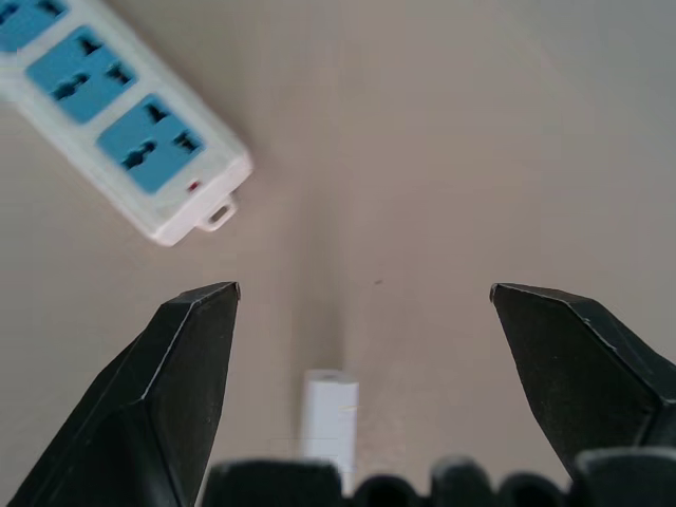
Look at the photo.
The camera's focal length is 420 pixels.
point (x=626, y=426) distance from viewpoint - 0.063 m
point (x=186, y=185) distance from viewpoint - 0.187 m
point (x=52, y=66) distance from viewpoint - 0.185 m
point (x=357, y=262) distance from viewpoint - 0.224 m
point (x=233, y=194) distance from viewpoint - 0.217 m
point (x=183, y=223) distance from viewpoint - 0.192 m
